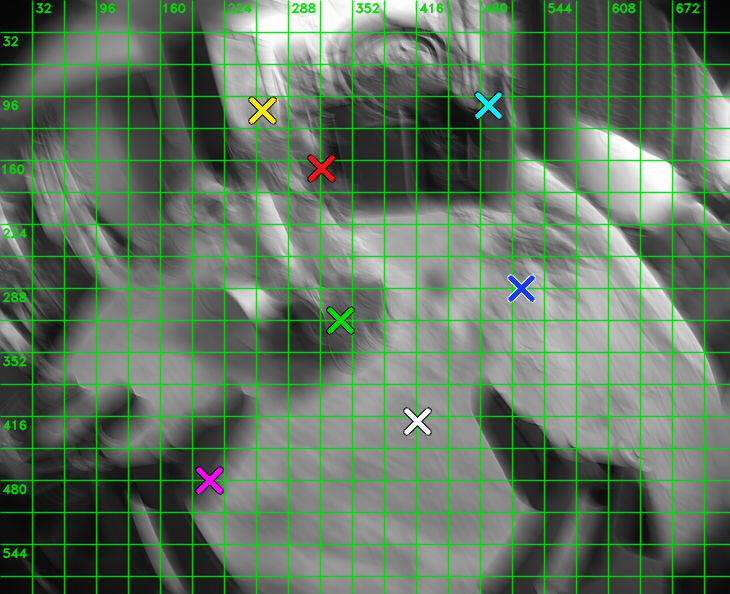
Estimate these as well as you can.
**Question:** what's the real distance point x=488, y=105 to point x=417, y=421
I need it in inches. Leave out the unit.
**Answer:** 16.2

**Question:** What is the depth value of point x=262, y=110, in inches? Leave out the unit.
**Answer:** 102.2

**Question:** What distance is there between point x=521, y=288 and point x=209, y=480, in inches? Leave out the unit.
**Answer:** 10.8

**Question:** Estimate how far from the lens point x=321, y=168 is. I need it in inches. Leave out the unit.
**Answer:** 20.0

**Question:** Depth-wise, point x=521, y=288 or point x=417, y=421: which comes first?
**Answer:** point x=417, y=421

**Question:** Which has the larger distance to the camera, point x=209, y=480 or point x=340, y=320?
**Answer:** point x=340, y=320

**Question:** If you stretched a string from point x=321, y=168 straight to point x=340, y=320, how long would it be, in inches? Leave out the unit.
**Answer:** 16.4

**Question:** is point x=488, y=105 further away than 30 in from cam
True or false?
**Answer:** false

